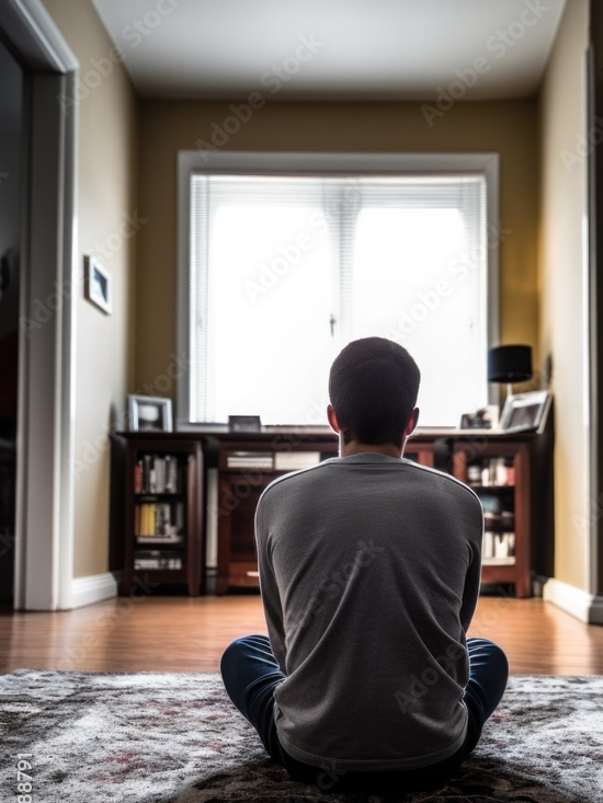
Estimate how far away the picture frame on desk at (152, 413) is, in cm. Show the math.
Edges: (127, 413), (172, 413)
Actual span ≈ 26.9 cm
Span in pixels = 172 − 127 = 45 px
Focal length ≈ 850 px
Depth = focal length × actual span ÷ span in pixels = 850 × 26.9 ÷ 45 = 508.1 cm
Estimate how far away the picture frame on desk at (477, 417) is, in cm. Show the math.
Edges: (460, 417), (499, 417)
Actual span ≈ 23.2 cm
Span in pixels = 499 − 460 = 39 px
Depth = focal length × actual span ÷ span in pixels = 850 × 23.2 ÷ 39 = 505.6 cm
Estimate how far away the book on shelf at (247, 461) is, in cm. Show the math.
Edges: (226, 459), (273, 461)
Actual span ≈ 26.9 cm
Span in pixels = √((273 − 226)² + (461 − 459)²) = 47 px
Depth = focal length × actual span ÷ span in pixels = 850 × 26.9 ÷ 47 = 486.5 cm
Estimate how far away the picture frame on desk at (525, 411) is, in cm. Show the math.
Edges: (501, 413), (546, 413)
Actual span ≈ 25.9 cm
Span in pixels = 546 − 501 = 45 px
Depth = focal length × actual span ÷ span in pixels = 850 × 25.9 ÷ 45 = 489.2 cm
